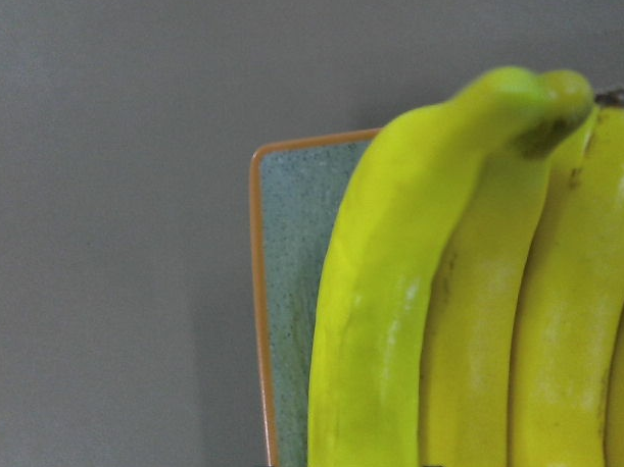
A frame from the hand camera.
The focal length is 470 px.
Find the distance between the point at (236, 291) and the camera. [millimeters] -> 246 millimeters
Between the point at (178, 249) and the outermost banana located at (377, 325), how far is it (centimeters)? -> 14.3 centimeters
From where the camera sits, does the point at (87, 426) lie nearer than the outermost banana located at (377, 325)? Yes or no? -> no
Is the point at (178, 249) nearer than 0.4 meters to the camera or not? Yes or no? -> yes
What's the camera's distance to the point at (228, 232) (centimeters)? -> 24.8 centimeters
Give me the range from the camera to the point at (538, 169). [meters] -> 0.157 meters
